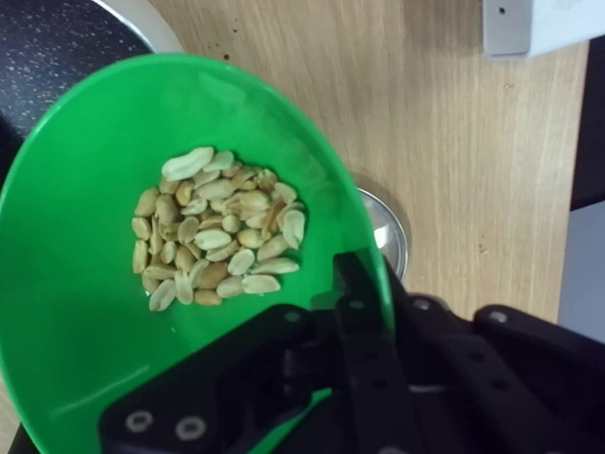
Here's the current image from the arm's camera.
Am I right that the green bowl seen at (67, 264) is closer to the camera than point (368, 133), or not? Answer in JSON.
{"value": true}
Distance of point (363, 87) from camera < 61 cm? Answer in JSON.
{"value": true}
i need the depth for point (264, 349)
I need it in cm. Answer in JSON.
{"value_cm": 10.5}
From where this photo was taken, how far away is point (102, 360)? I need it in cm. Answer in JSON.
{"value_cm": 21.4}
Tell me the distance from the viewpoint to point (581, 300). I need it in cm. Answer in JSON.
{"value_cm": 123.0}
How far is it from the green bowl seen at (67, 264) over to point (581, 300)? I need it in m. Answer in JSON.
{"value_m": 1.326}
